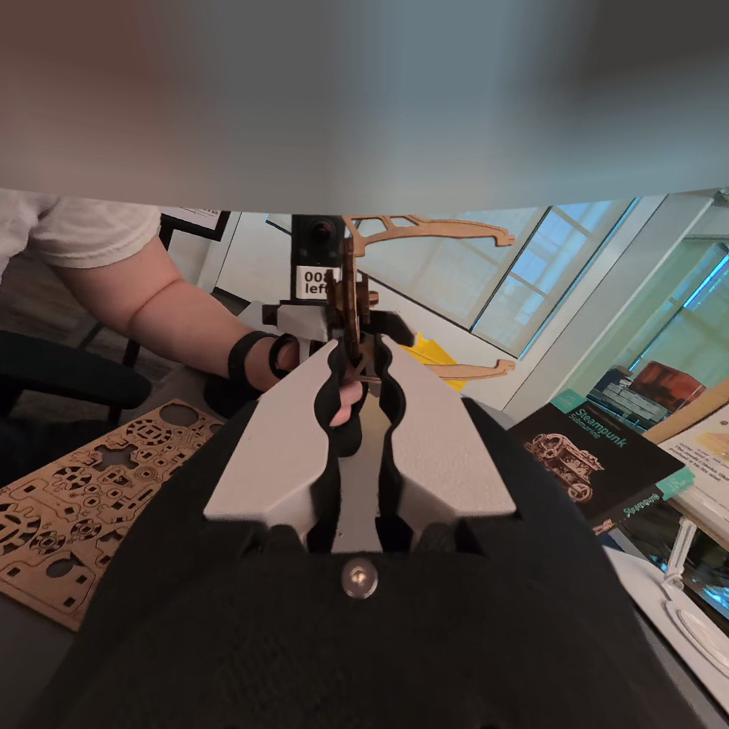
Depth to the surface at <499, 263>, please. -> 3.05 m
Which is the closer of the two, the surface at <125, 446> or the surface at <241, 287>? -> the surface at <125, 446>
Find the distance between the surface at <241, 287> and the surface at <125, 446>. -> 2.76 m
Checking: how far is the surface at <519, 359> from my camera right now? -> 3.39 m
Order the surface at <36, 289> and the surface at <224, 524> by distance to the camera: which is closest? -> the surface at <224, 524>
